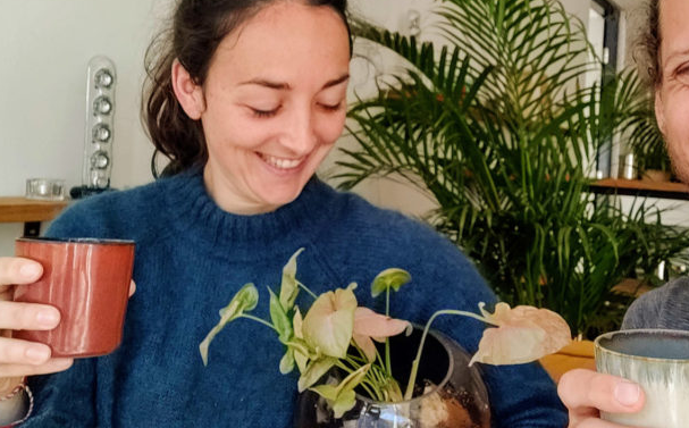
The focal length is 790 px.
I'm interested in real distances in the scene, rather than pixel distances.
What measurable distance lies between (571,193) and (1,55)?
58.4 inches

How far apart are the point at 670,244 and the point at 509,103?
708mm

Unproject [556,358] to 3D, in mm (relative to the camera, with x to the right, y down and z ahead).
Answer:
(427, 290, 1558)

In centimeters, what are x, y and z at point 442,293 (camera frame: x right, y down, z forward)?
(14, 11, 110)

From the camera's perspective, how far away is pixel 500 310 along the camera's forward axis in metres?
0.67

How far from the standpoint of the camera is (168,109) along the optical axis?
4.57 feet

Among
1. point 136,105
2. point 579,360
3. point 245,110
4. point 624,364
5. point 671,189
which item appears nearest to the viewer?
point 624,364

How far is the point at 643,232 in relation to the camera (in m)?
2.46

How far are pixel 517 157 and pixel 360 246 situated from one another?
1243 mm

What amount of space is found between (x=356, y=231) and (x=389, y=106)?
1141mm

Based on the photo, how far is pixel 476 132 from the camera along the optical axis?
2.33m

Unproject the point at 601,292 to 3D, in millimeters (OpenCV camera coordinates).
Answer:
(762, 233, 2292)

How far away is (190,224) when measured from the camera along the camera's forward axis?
3.92 ft

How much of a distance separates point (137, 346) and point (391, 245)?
0.37 metres

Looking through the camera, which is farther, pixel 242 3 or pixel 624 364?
pixel 242 3

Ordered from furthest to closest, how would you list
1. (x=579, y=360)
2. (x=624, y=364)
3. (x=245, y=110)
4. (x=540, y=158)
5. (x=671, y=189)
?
(x=671, y=189), (x=540, y=158), (x=579, y=360), (x=245, y=110), (x=624, y=364)

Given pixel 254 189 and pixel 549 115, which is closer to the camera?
pixel 254 189

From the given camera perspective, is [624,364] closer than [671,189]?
Yes

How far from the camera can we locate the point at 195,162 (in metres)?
1.34

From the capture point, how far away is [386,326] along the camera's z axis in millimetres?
715

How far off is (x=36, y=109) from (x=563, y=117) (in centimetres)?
140

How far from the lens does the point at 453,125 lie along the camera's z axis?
7.42 feet

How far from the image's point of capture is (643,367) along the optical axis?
1.83 feet
